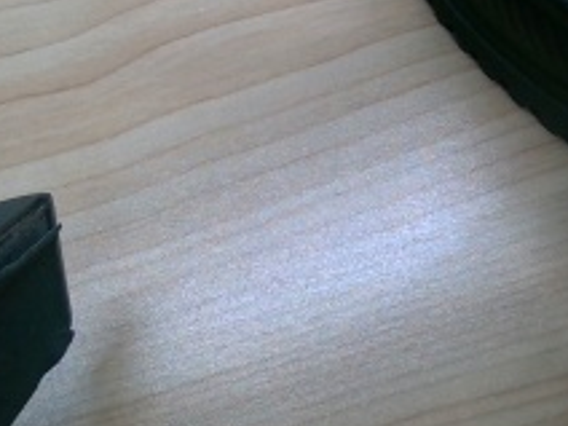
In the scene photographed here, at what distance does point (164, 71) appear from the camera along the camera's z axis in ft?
0.444

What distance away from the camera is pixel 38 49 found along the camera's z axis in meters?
0.138

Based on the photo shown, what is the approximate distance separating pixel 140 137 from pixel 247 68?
0.029m

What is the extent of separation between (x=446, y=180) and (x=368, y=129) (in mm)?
20

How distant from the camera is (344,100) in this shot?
13.2cm

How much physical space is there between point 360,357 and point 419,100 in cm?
6.0

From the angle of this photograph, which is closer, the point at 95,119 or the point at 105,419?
the point at 105,419

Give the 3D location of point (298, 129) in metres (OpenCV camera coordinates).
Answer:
(0.003, -0.018, 0.129)

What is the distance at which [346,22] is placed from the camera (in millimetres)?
141

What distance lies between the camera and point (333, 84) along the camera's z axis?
0.134 metres

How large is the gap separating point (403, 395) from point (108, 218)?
0.222ft

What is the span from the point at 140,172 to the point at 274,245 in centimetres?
3.3

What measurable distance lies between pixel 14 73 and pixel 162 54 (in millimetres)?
33

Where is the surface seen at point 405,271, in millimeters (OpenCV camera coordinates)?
(24, 12, 115)

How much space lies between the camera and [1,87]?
13.4 cm

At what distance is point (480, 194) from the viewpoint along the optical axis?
4.80 inches

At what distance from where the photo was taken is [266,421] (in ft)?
0.341

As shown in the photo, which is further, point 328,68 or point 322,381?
point 328,68

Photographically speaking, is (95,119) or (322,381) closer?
(322,381)

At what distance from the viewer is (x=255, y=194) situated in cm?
12.3

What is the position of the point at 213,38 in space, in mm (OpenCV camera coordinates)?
(-17, -41, 139)
